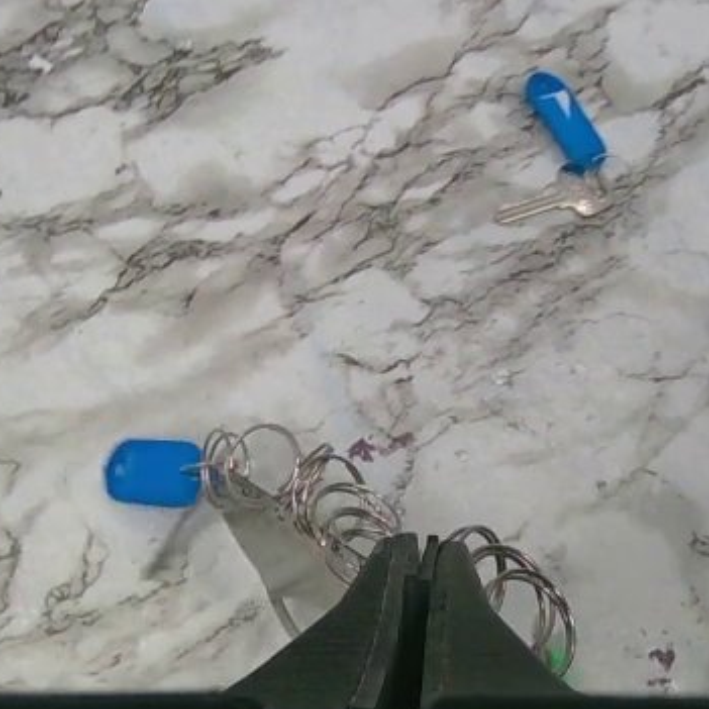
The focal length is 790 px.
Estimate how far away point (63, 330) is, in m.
0.284
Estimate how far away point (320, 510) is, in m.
0.285
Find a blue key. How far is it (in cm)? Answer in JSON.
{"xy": [550, 95], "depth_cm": 33.2}
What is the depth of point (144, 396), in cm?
28.4
